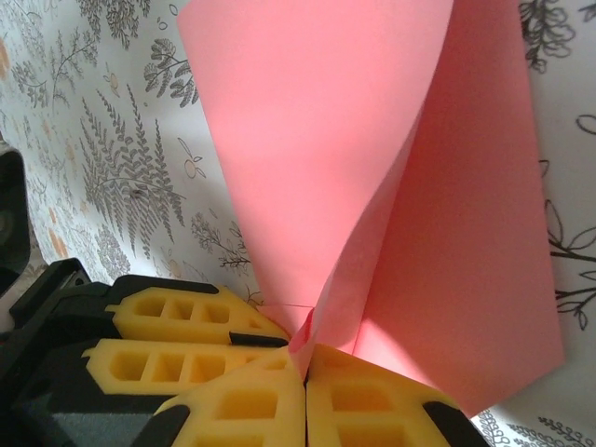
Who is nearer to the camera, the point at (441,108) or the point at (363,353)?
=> the point at (441,108)
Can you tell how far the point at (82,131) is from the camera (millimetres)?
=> 241 millimetres
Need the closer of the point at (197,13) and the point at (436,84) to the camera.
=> the point at (436,84)
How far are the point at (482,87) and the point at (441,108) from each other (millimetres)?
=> 8 millimetres
